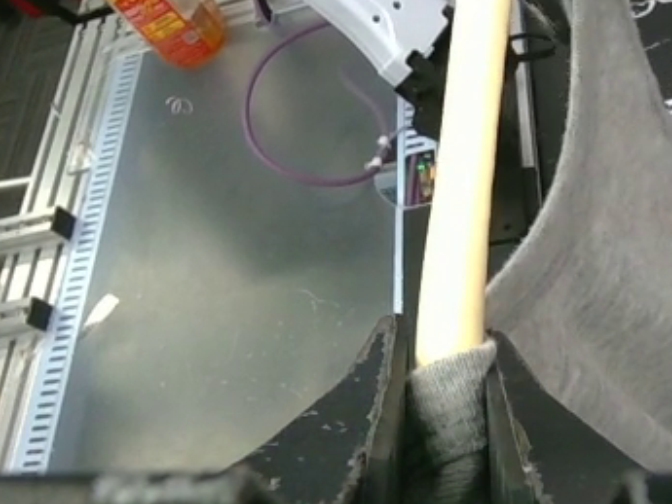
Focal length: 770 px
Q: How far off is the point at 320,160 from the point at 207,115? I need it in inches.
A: 6.7
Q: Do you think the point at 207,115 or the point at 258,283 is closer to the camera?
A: point at 258,283
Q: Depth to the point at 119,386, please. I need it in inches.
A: 29.0
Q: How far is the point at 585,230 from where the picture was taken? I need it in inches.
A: 7.1
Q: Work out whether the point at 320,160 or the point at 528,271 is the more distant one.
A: point at 320,160
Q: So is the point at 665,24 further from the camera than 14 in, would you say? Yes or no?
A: Yes
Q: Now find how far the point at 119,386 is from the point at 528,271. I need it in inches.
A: 24.8
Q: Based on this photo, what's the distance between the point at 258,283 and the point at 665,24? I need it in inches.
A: 17.4
